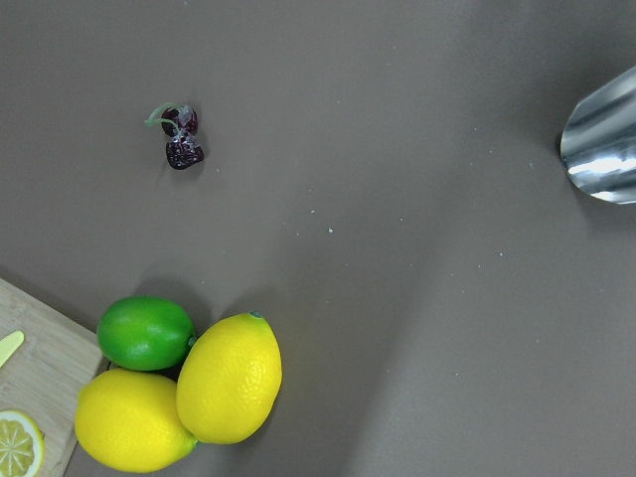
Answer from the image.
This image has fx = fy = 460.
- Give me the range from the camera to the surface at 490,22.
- Maybe 31.5 cm.
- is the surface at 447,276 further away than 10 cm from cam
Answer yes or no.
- Yes
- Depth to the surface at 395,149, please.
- The camera is 32.7 cm from the surface at 395,149.
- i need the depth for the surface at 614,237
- The camera is 29.4 cm from the surface at 614,237.
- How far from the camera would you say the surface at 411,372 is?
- I'd estimate 31.9 cm.
